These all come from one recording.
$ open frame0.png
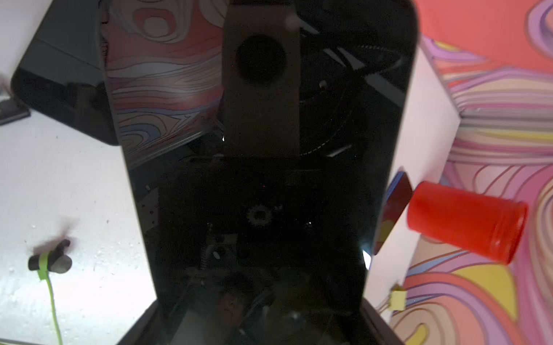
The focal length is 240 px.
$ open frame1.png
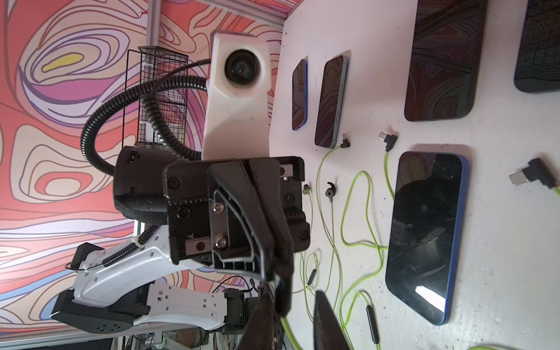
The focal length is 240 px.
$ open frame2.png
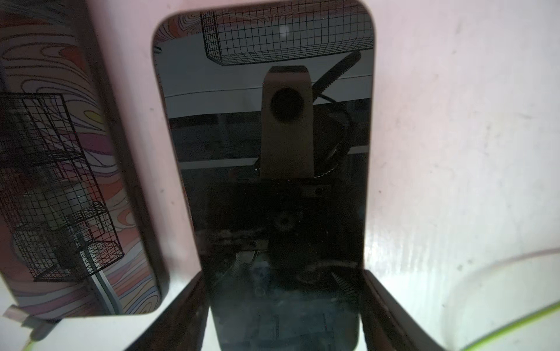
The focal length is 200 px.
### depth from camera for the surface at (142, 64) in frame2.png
roughly 0.068 m

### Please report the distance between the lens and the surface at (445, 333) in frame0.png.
roughly 0.563 m

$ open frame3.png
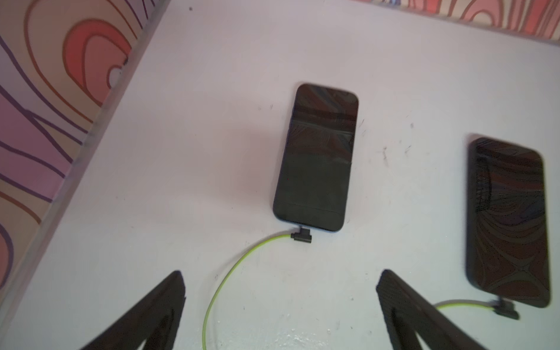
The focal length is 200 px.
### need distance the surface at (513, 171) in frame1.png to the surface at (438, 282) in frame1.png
roughly 0.111 m

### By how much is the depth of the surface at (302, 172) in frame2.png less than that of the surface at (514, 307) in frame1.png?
0.094 m

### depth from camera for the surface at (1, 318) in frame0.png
roughly 0.152 m

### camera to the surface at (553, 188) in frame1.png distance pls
roughly 0.154 m

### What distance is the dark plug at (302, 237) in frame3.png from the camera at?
roughly 0.190 m

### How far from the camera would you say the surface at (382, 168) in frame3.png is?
roughly 0.215 m

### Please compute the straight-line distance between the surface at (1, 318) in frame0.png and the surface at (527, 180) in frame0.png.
roughly 0.821 m

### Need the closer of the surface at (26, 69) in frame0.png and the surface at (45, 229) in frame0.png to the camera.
the surface at (26, 69) in frame0.png

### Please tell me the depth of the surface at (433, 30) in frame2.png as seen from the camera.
roughly 0.066 m

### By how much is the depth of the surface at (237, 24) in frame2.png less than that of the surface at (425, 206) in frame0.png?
0.440 m

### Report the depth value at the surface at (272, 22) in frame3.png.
roughly 0.260 m

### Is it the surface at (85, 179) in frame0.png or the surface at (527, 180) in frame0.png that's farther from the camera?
the surface at (527, 180) in frame0.png

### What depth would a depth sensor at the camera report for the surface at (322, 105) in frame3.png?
roughly 0.221 m

